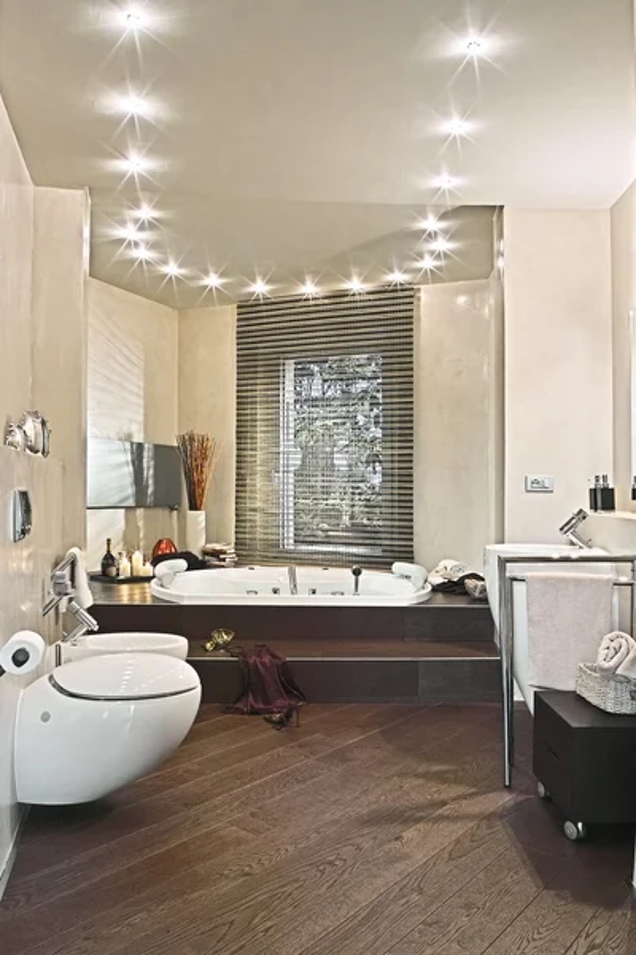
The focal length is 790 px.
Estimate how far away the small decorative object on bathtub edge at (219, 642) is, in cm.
409.8
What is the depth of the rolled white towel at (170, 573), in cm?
522.7
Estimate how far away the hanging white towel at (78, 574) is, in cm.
324.4
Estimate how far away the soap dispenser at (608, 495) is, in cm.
404.7
